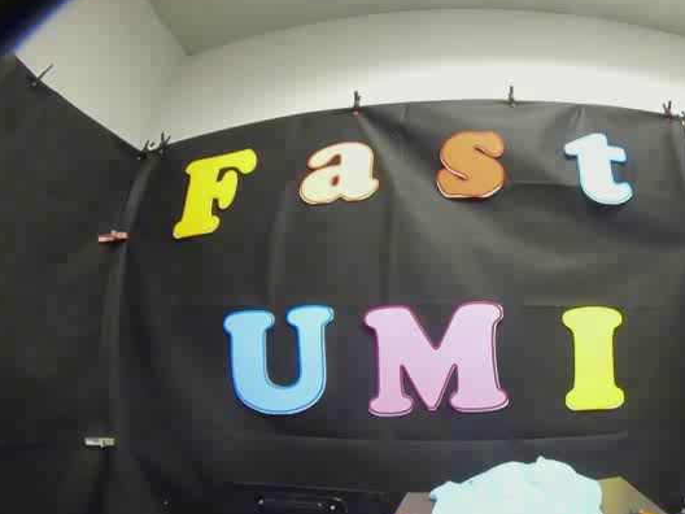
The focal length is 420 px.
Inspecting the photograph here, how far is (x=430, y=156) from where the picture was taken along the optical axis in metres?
1.279

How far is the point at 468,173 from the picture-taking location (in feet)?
4.007

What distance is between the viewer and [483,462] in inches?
34.14

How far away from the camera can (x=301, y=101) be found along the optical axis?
1.561 metres

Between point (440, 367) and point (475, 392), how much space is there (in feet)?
0.371

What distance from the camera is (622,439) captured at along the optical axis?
0.786 m

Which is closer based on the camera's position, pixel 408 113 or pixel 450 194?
pixel 450 194

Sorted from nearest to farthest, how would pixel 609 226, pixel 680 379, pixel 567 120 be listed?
pixel 680 379
pixel 609 226
pixel 567 120

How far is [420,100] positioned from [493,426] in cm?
123.5

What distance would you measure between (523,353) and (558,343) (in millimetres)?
97

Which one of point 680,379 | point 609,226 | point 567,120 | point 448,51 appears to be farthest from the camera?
point 448,51

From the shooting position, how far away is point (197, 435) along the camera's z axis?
3.601ft

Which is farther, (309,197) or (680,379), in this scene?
(309,197)

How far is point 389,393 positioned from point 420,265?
1.292ft

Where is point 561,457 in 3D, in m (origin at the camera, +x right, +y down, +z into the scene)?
(0.501, 0.558, 0.816)

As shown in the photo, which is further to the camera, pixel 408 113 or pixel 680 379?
pixel 408 113

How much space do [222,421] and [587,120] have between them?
1547mm

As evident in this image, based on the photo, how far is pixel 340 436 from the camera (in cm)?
99.1

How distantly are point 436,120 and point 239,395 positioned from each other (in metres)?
1.115

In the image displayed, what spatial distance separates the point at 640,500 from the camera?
36.9cm

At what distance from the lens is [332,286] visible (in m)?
1.167

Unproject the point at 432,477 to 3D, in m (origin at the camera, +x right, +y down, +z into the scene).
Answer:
(0.181, 0.603, 0.886)

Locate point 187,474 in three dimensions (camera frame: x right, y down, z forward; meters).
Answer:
(-0.536, 0.655, 1.064)
